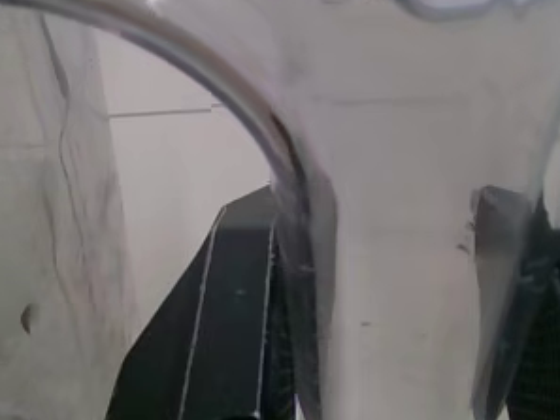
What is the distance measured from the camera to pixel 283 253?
7.5 centimetres

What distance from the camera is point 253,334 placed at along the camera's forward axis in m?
0.066

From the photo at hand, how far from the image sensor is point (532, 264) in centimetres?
7.4

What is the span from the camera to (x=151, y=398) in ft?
0.204

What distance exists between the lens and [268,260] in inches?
2.84

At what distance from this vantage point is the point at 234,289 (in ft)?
0.227
